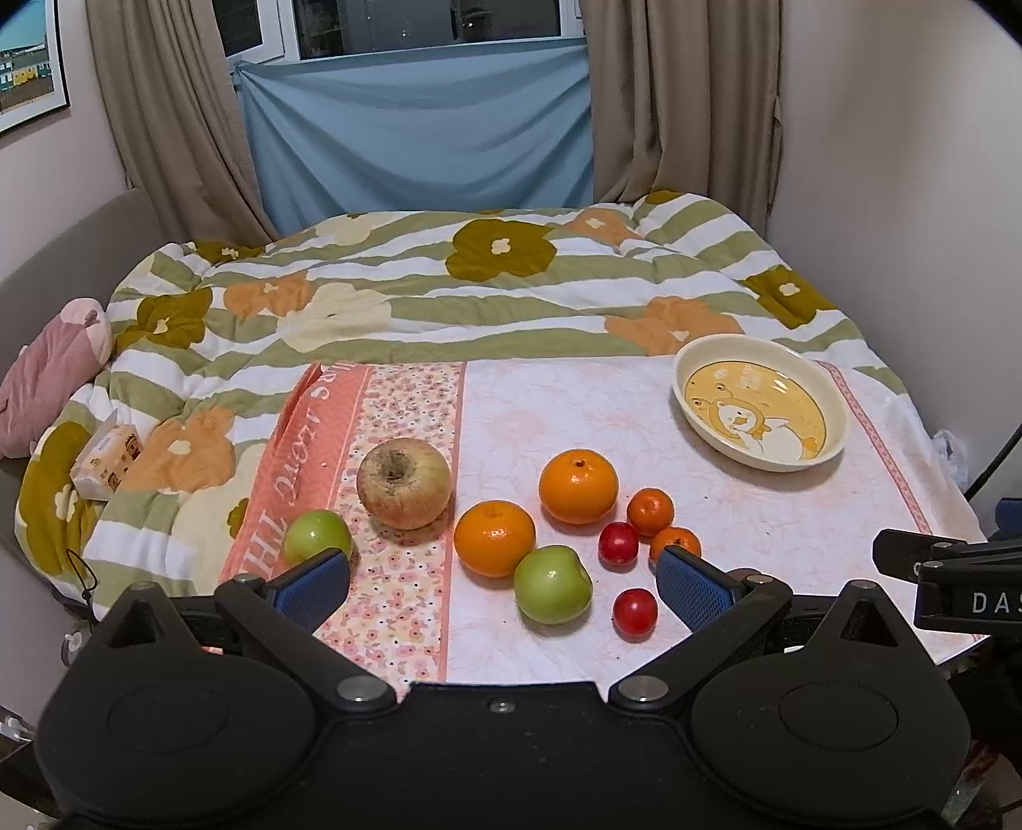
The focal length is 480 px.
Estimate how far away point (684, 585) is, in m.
0.12
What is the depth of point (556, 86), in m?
1.22
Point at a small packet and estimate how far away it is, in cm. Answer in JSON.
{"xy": [112, 451], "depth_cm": 61.8}
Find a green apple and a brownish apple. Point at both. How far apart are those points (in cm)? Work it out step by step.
Green apple: at (551, 580), depth ≈ 29.4 cm
Brownish apple: at (402, 482), depth ≈ 34.3 cm
Offset across the image ≈ 11.9 cm
Depth offset = 34.3 - 29.4 = 4.9 cm
Straight-line distance = √(offset across the image² + depth offset²) = √(11.9² + 4.9²) = 12.9 cm
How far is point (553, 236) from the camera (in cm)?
102.8
